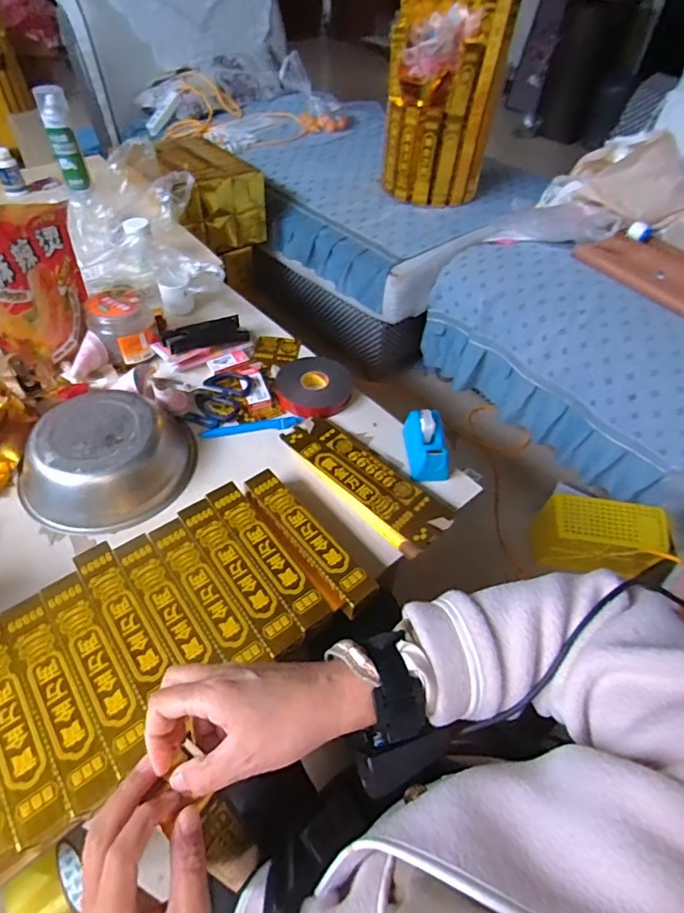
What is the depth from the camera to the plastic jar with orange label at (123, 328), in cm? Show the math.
Edge pixels: (107, 290), (140, 363)
True size parallel to the image plane ~ 14.2 cm
Size in the image = sqrt((140 - 107)**2 + (363 - 290)**2) = 80 px
Focal length ~ 480 px
Distance = focal length * true size / size in the image = 480 * 14.2 / 80 = 85.2 cm
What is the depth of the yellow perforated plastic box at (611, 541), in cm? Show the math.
Edge pixels: (532, 528), (673, 544)
True size parallel to the image plane ~ 34.0 cm
Size in the image = sqrt((673 - 532)**2 + (544 - 528)**2) = 142 px
Distance = focal length * true size / size in the image = 480 * 34.0 / 142 = 114.9 cm
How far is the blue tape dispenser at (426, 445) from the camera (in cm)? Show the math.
Edge pixels: (420, 409), (432, 482)
True size parallel to the image plane ~ 11.5 cm
Size in the image = sqrt((432 - 420)**2 + (482 - 409)**2) = 74 px
Distance = focal length * true size / size in the image = 480 * 11.5 / 74 = 74.6 cm
